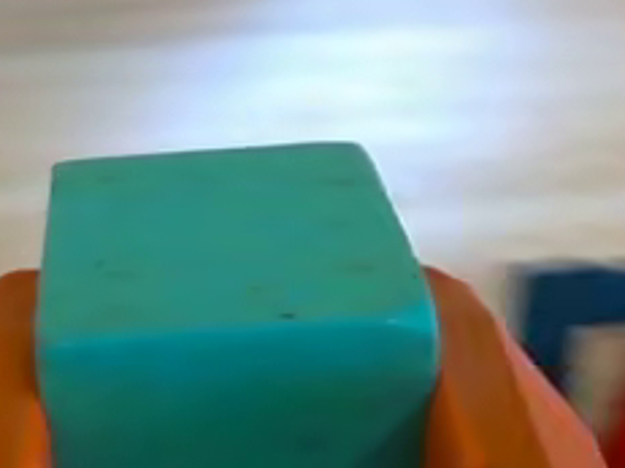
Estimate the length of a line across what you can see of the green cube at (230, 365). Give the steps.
Actual size ≈ 3.9 cm
Endpoints: (42, 378), (439, 351)
Apparent size = √((439 − 42)² + (378 − 351)²) = 398 px
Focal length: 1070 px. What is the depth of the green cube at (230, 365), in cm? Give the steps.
Distance = focal length × actual size / apparent size = 1070 × 3.9 / 398 = 10.5 cm
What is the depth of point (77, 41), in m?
0.249
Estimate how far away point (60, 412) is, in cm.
10.8
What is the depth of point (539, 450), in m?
0.096
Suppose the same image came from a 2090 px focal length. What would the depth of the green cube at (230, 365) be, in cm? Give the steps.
Distance = focal length × actual size / apparent size = 2090 × 3.9 / 398 = 20.5 cm
